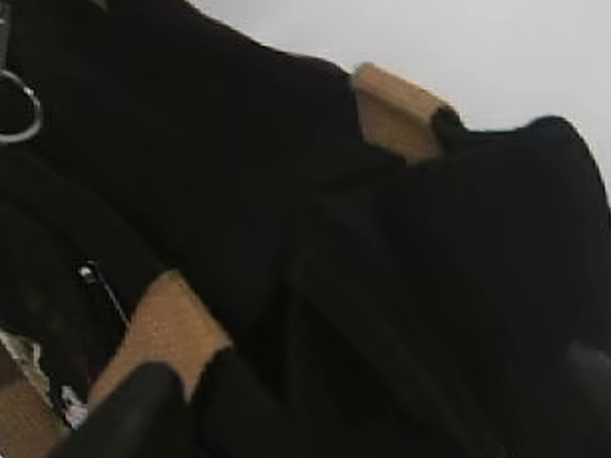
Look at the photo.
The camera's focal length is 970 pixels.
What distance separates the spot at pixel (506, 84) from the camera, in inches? 18.5 inches
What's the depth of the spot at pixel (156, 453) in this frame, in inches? 4.1 inches
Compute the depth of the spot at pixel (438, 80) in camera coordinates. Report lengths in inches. 18.9 inches
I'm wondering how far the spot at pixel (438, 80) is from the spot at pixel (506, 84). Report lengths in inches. 1.3 inches
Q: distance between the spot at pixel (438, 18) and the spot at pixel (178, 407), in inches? 16.4 inches
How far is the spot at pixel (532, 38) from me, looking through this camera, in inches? 19.0 inches
